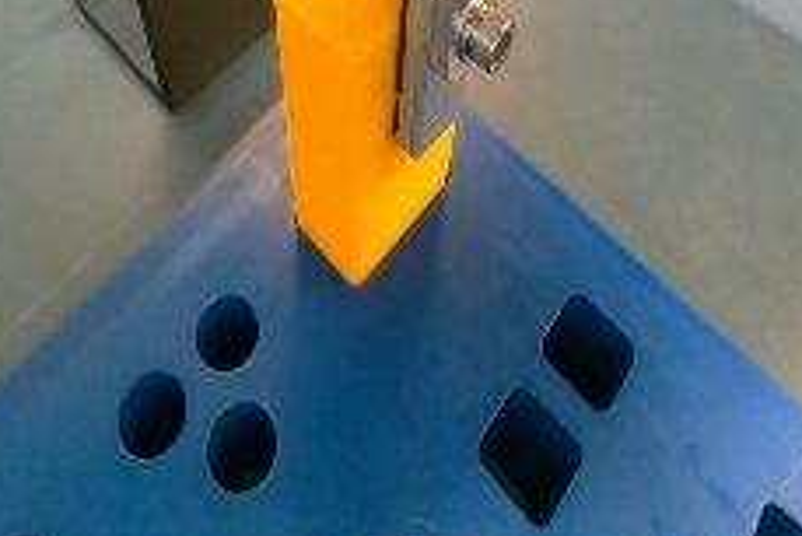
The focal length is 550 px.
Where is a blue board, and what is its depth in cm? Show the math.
Position in the image: (516, 432)
Edge pixels: (5, 380), (768, 380)
Size in pixels = 768 − 5 = 763 px
Actual size ≈ 22.6 cm
Distance from the camera = focal length × actual size ÷ size in pixels = 550 × 22.6 ÷ 763 = 16.3 cm
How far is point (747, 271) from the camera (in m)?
0.241
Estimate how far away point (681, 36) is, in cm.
30.7
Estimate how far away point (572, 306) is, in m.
0.179
